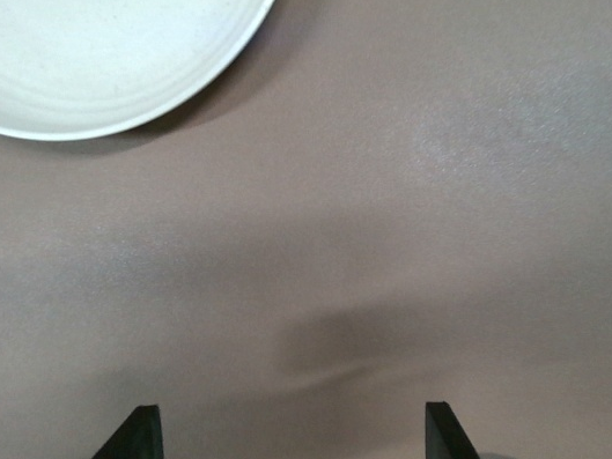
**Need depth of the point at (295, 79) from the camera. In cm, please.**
19.5 cm.

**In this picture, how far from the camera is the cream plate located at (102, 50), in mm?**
196 mm.

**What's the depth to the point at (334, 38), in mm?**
193 mm.

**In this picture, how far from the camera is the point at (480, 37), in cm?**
18.7 cm.

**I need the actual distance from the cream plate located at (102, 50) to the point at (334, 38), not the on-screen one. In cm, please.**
9.9 cm.

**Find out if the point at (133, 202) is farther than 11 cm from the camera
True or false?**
True.

